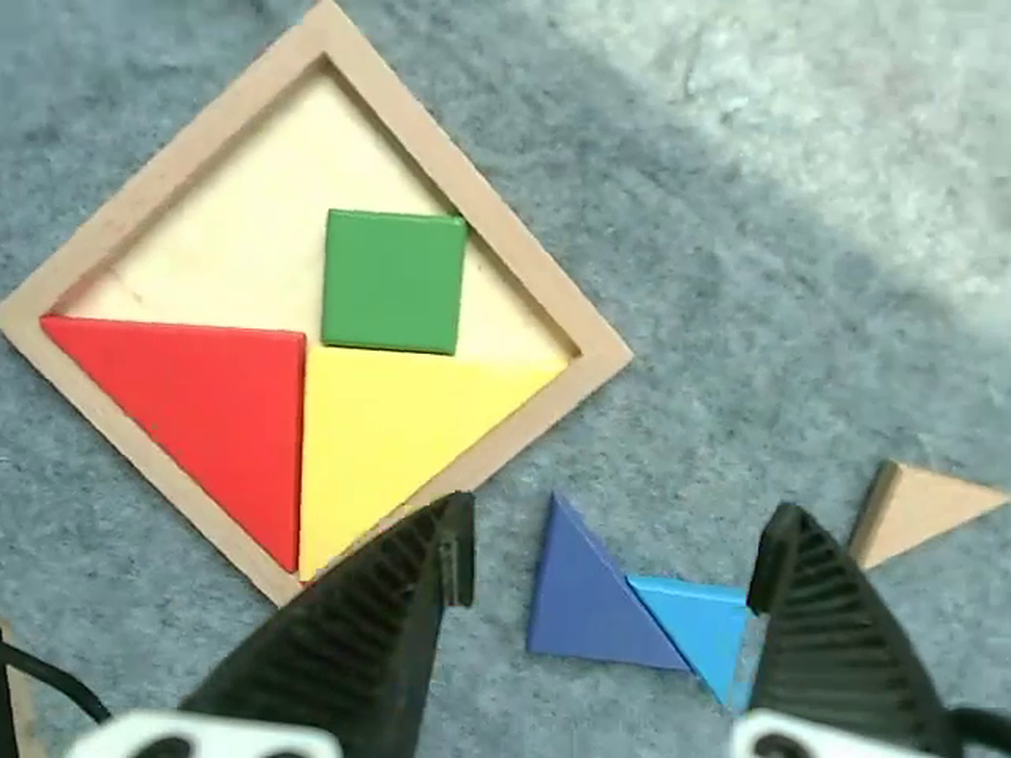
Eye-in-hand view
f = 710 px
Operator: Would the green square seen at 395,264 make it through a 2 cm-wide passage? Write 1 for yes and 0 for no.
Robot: 0
